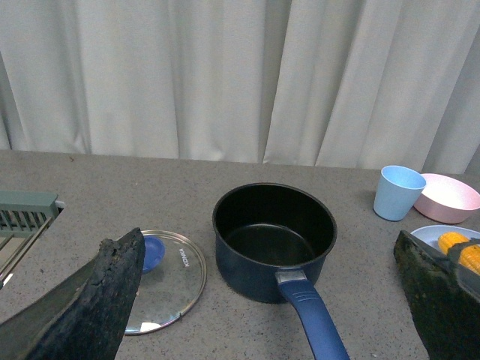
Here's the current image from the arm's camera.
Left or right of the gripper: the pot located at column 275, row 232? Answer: right
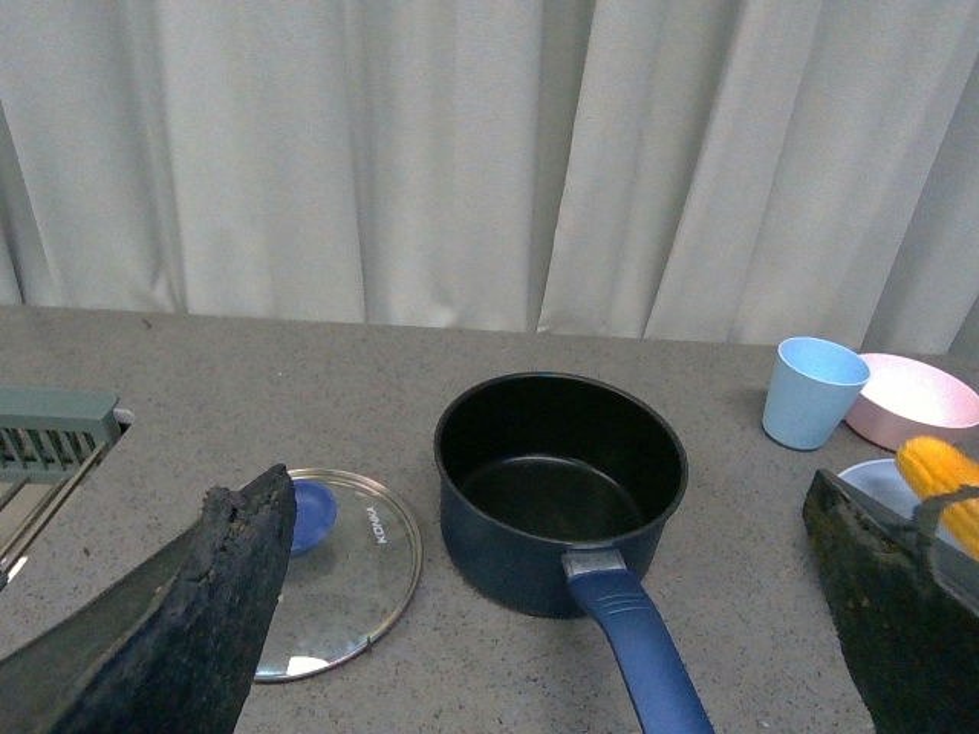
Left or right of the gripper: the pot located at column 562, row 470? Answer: right
